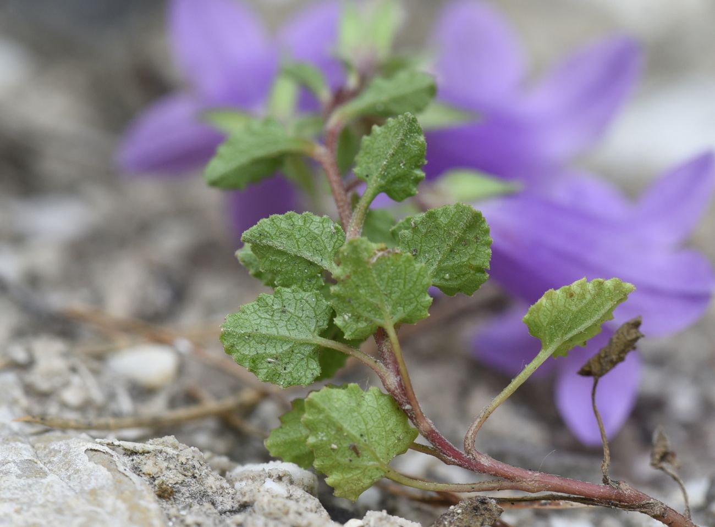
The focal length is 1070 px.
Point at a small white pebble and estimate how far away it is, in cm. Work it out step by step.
Position in the image: (147, 365)
Edge pixels: (106, 361), (178, 367)
Size in pixels = √((178 − 106)² + (367 − 361)²) = 72 px
Actual size ≈ 1.0 cm
Depth = focal length × actual size / size in pixels = 1070 × 1.0 / 72 = 14.9 cm
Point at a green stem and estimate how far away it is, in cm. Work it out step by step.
Position in the image: (443, 486)
Edge pixels: (385, 476), (507, 488)
Size in pixels = √((507 − 385)² + (488 − 476)²) = 123 px
Actual size ≈ 1.3 cm
Depth = focal length × actual size / size in pixels = 1070 × 1.3 / 123 = 11.3 cm
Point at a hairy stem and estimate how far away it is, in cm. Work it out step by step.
Position in the image: (474, 456)
Edge pixels: (314, 156), (669, 525)
Size in pixels = √((669 − 314)² + (525 − 156)²) = 512 px
Actual size ≈ 5.2 cm
Depth = focal length × actual size / size in pixels = 1070 × 5.2 / 512 = 10.9 cm
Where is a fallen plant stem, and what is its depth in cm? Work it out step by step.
Position in the image: (154, 421)
Edge pixels: (16, 421), (259, 401)
Size in pixels = √((259 − 16)² + (421 − 401)²) = 244 px
Actual size ≈ 3.1 cm
Depth = focal length × actual size / size in pixels = 1070 × 3.1 / 244 = 13.6 cm
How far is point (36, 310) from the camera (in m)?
0.16
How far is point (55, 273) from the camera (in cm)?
18.7
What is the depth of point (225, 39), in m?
0.18
